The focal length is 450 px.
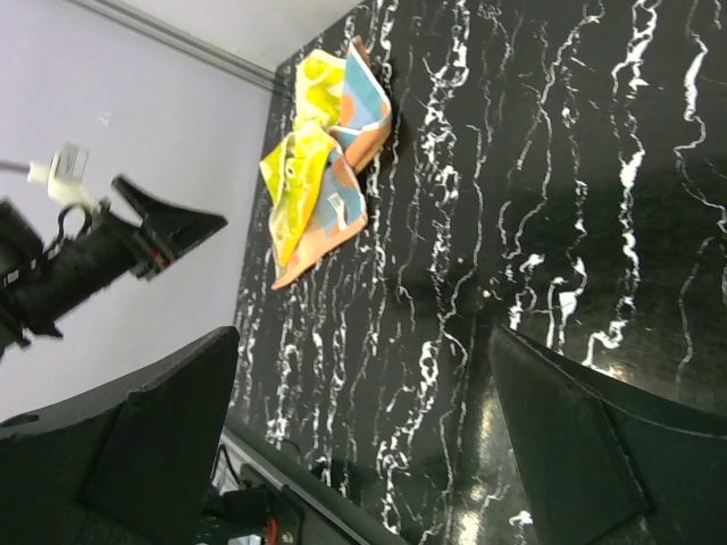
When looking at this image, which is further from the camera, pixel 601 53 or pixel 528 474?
pixel 601 53

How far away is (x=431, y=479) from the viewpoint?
17.08 inches

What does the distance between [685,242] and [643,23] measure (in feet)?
0.593

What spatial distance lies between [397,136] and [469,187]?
156 mm

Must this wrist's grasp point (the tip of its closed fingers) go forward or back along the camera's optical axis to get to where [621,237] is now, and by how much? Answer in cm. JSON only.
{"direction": "forward", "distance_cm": 18.0}

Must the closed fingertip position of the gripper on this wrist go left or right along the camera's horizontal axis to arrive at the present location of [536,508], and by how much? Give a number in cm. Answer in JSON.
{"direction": "right", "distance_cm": 4.4}

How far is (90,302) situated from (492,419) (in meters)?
0.714

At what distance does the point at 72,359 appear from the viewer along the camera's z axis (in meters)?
0.762

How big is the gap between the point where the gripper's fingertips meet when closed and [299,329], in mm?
541

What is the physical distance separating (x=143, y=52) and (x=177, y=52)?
2.43 inches

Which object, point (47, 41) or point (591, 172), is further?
point (47, 41)

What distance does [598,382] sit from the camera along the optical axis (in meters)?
0.094

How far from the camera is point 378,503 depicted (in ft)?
1.589

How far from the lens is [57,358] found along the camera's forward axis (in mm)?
750

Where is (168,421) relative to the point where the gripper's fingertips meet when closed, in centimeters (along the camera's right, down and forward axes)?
(-4.2, 1.2, -5.2)

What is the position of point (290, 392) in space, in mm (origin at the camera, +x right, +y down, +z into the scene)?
(-117, 173, 669)

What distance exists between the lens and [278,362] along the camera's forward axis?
0.713 meters

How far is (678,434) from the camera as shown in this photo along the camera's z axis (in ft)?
0.199

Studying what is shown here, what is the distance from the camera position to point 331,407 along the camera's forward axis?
0.581m

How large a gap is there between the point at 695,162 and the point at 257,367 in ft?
2.197

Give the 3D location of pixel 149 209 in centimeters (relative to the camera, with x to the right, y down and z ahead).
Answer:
(-23.0, -7.1, 46.5)

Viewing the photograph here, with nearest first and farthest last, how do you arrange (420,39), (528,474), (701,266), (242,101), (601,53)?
(528,474)
(701,266)
(601,53)
(420,39)
(242,101)

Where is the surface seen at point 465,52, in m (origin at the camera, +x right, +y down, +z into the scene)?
(0.108, -0.251, 0.493)

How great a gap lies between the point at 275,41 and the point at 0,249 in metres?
0.625

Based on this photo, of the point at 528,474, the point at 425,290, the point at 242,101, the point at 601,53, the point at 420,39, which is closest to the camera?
the point at 528,474

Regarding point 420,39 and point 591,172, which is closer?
point 591,172

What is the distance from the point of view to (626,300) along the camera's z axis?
1.048 feet
